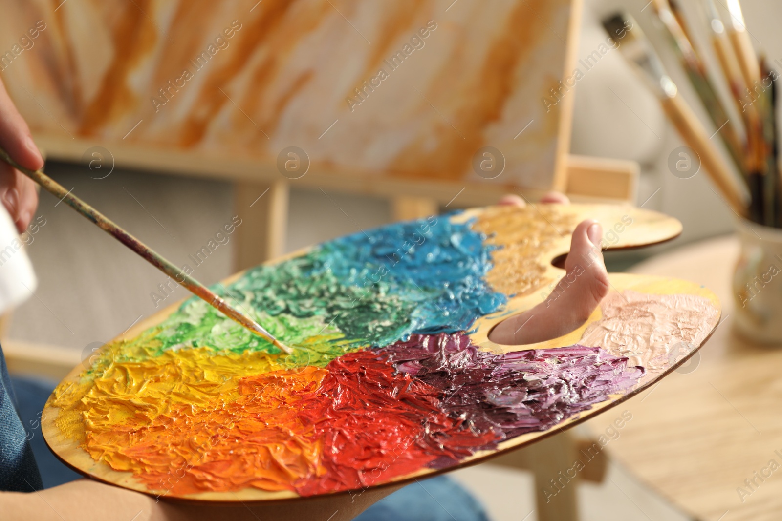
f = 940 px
- Would you say the paintbrush near (673, 105) sits under 100 cm away from the camera? True or false?
- True.
- Would you say the spot at (167, 160) sits under 170 cm away from the camera? True or false?
- True.
- Would you say the oval artist palette near (371, 359) sits under 100 cm away from the camera? True or false?
- True.
- Would you say the spot at (754, 436) sits under 40 cm away from the camera? True or false?
- False.
- Would you say the spot at (600, 288) sits under 100 cm away from the camera? True or false?
- True.
- Would you say the spot at (435, 54) sits under 50 cm away from the camera? True or false?
- False.
- how far is it the oval artist palette near (371, 359) to the paintbrush near (673, 105)
- They're about 38.9 cm apart.
